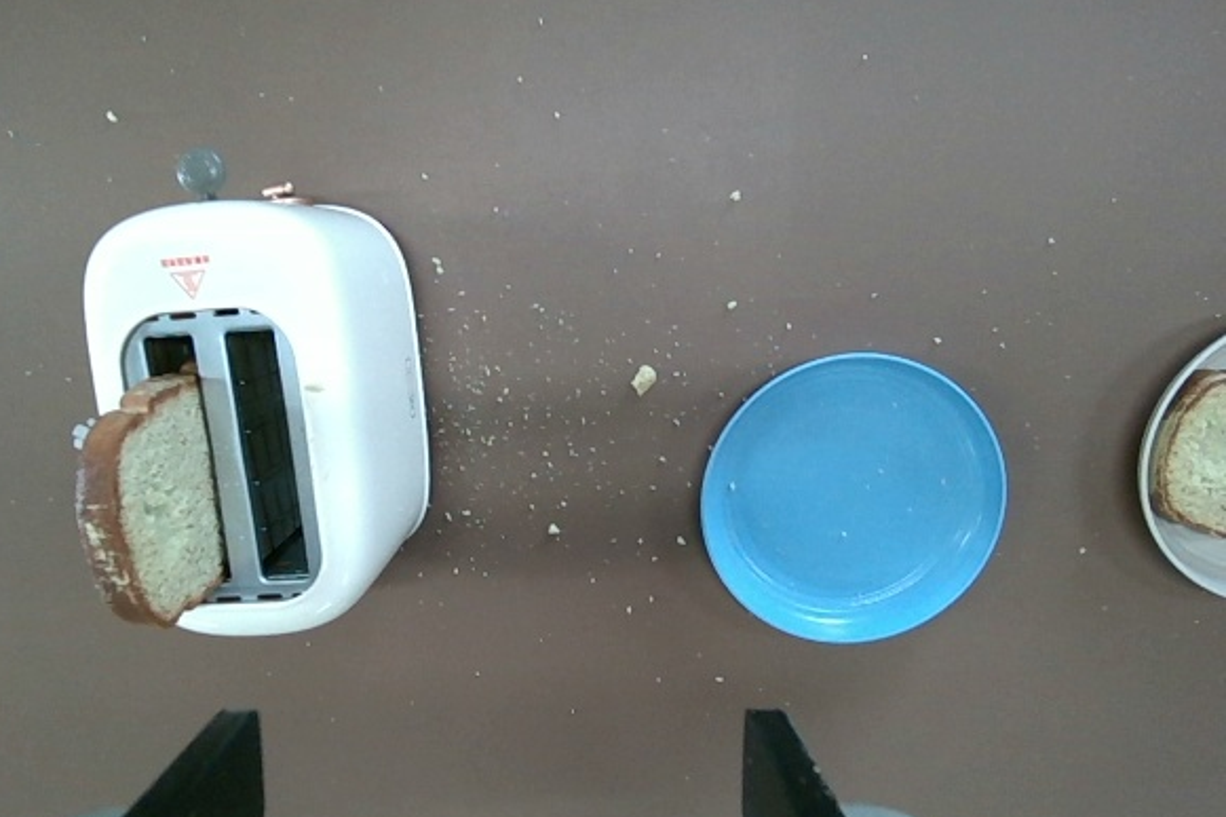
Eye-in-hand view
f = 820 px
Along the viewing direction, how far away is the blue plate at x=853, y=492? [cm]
55.2 cm
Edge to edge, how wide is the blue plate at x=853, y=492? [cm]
19.8 cm
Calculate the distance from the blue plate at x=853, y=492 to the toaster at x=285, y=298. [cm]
38.3 cm
